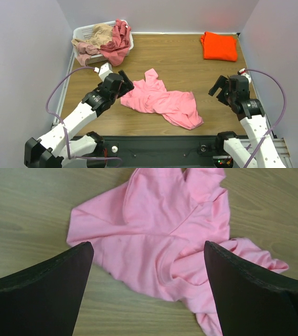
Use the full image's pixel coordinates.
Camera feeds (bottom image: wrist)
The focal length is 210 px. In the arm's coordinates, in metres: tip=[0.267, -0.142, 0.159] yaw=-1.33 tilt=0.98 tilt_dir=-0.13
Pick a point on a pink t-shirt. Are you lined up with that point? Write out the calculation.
Pink t-shirt: at (159, 226)
Where the gripper would land if it went straight down: (103, 235)
Offset right in the picture: about 0.083 m
Offset up in the picture: about 0.011 m
Picture right, in the arm's axes = (cos(yaw), sin(yaw)) = (cos(-1.33), sin(-1.33)) = (0.238, -0.971)
Picture up, in the arm's axes = (-sin(yaw), cos(yaw)) = (0.971, 0.238)
Move = offset right * picture right + offset up * picture up = 0.083 * (0.238, -0.971) + 0.011 * (0.971, 0.238) = (0.030, -0.078) m
New position = tip + move = (0.267, -0.142) + (0.030, -0.078) = (0.297, -0.220) m
Distance to move = sqrt(0.030^2 + (-0.078)^2) = 0.084 m
Lined up (within 0.02 m)? 0.084 >= 0.02, so no
